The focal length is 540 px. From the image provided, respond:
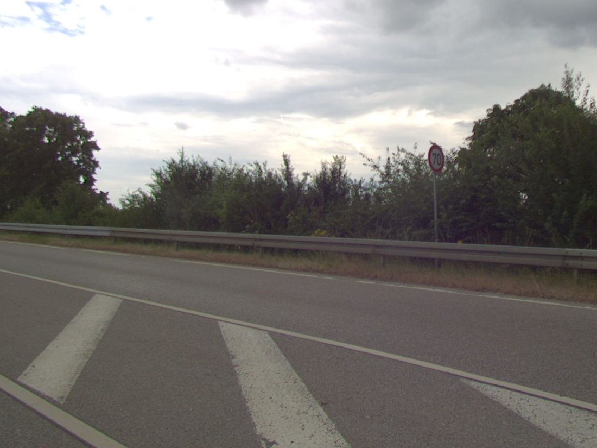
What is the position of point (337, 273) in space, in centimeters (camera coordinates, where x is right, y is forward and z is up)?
(84, 1146, -101)

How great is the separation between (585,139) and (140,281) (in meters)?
9.31

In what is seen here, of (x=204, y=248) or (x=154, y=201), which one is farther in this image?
(x=154, y=201)

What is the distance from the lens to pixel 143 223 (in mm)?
21198

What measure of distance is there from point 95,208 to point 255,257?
1481 cm

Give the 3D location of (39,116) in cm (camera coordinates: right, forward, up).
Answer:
(-1933, 4192, 789)

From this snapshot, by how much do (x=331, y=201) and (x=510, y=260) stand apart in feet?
25.6

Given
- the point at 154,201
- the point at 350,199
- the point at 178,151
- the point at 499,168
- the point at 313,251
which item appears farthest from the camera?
the point at 154,201

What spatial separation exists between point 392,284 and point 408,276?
24.8 inches

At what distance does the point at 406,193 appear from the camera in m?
12.5

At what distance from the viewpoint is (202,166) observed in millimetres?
20884

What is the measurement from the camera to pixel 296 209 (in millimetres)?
16366

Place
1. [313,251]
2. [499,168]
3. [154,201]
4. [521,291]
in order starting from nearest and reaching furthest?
[521,291] < [499,168] < [313,251] < [154,201]

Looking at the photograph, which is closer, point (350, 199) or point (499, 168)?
point (499, 168)

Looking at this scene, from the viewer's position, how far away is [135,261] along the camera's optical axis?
15242 mm

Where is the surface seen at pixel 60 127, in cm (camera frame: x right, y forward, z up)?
(-1692, 3987, 675)

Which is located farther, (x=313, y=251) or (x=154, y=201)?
(x=154, y=201)

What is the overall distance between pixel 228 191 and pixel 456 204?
7.94 meters

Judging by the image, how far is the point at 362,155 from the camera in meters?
14.4

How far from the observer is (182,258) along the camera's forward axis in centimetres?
1560

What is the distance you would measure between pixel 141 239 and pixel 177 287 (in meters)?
8.91

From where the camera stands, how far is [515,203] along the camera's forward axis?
1067cm

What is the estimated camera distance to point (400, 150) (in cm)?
1375
